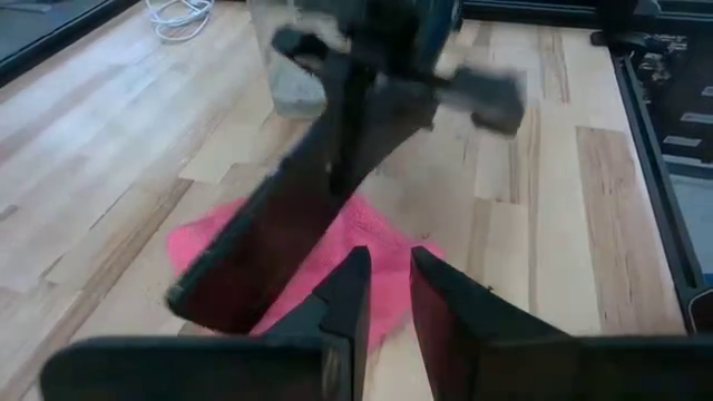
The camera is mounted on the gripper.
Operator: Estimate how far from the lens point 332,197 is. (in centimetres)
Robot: 25.0 cm
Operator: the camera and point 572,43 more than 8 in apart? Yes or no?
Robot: yes
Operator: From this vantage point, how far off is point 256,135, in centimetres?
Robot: 36.8 cm
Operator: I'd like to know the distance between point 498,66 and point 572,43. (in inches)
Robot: 4.4 in
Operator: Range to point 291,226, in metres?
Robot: 0.231 m
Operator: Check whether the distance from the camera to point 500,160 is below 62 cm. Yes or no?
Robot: yes
